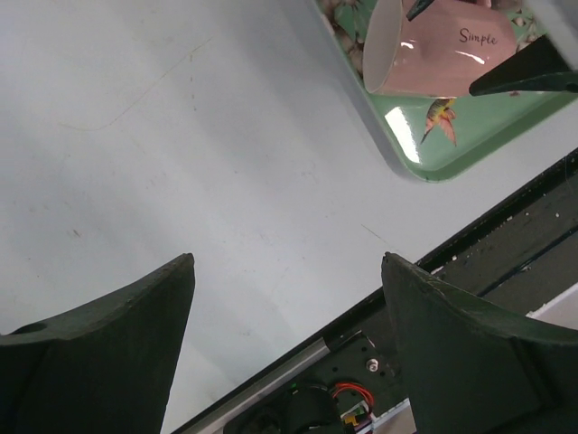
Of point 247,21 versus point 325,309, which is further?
point 325,309

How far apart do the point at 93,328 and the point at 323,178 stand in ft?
1.012

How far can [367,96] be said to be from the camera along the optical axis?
33.7cm

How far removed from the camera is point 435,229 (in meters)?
0.390

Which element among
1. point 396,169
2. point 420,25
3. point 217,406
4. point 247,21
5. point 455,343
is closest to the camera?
point 455,343

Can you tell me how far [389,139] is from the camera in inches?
13.66

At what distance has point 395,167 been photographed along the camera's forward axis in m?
0.372

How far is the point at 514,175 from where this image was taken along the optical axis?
38.8cm

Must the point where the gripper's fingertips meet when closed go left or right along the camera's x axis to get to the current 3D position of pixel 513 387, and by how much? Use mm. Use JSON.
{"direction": "right", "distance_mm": 41}

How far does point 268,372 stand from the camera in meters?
0.402

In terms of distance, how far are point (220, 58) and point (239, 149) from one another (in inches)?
3.43

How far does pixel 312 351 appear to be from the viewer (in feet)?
1.319

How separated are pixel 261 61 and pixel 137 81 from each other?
0.119m

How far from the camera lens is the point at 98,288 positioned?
36.4 centimetres

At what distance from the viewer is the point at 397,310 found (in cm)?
12.6

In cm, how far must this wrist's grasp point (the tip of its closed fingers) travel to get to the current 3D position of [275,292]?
24.3

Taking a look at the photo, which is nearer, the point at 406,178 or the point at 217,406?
the point at 406,178

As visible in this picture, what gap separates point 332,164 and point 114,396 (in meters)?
0.311

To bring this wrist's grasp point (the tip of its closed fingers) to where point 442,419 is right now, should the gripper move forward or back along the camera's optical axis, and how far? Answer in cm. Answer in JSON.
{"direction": "back", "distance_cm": 5.9}

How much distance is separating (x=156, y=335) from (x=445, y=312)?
0.272 feet

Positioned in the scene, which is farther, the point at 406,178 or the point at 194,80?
the point at 406,178

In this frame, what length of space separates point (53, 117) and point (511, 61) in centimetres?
38.0

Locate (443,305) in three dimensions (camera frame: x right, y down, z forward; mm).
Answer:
(39, 22, 90)

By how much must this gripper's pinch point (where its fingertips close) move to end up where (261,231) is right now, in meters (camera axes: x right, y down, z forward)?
(-0.030, -0.006, 0.220)

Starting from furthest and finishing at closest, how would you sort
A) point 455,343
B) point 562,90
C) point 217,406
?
1. point 217,406
2. point 562,90
3. point 455,343

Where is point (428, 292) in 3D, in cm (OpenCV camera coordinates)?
(3.8, 2.0, 9.9)

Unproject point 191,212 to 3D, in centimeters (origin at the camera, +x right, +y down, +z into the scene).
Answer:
(-10.3, -0.8, 35.8)
